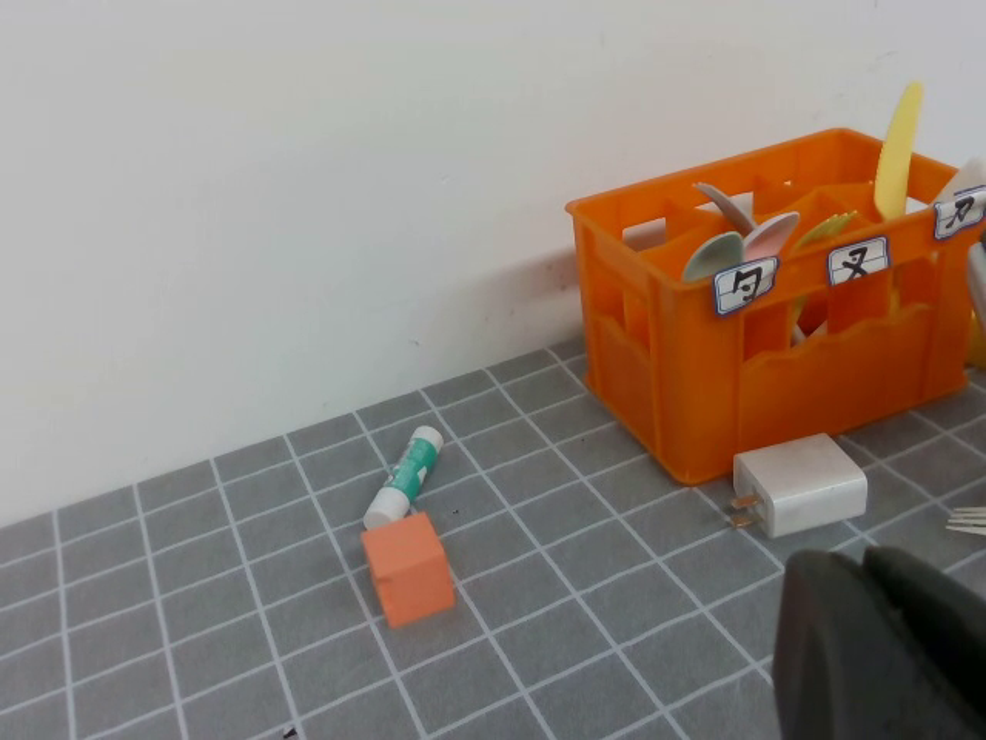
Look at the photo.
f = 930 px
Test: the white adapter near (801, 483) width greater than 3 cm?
Yes.
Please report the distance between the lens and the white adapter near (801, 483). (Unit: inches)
About 19.2 in.
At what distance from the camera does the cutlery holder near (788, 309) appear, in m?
About 0.510 m.
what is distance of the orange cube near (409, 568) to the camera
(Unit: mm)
About 459 mm.
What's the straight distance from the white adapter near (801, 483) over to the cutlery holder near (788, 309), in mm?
About 95 mm.
